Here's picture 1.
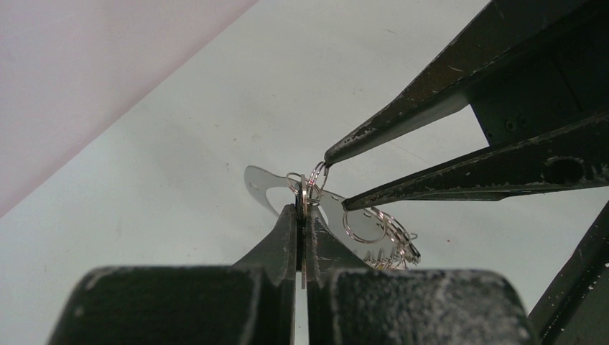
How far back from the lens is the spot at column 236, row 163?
about 49.8 centimeters
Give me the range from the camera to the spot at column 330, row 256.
about 8.4 centimeters
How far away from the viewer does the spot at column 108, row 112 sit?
about 59.9 centimeters
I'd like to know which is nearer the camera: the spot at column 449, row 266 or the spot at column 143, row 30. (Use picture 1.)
the spot at column 449, row 266
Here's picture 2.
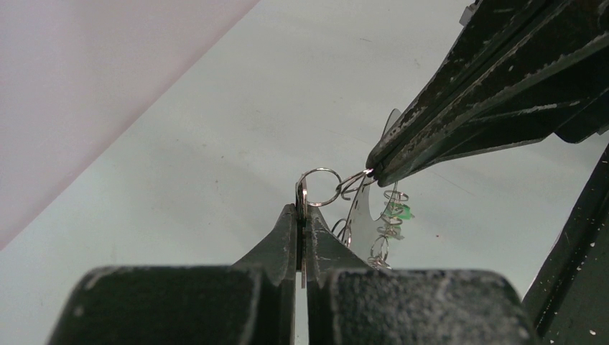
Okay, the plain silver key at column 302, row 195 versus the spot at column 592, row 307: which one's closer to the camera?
the plain silver key at column 302, row 195
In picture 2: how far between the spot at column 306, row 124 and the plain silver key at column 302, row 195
about 39.1 centimeters
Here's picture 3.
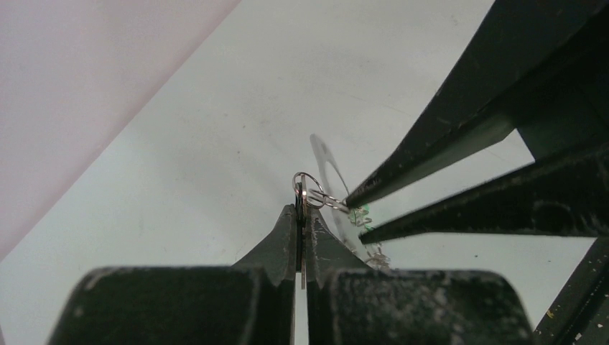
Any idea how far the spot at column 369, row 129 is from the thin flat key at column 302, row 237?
about 35.4 centimeters
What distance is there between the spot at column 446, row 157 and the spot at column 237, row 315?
about 9.6 centimeters
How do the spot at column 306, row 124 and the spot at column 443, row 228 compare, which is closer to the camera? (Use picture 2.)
the spot at column 443, row 228
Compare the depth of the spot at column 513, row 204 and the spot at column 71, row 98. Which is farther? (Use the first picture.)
the spot at column 71, row 98
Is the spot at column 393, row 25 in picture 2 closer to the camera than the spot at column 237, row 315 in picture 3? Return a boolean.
false
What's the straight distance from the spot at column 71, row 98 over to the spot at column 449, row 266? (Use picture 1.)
about 65.8 centimeters
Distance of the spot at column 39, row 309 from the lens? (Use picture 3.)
about 50.5 centimeters
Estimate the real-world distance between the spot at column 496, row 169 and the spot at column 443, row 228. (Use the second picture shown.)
about 10.8 centimeters
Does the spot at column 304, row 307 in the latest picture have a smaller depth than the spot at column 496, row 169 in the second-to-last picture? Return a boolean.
true
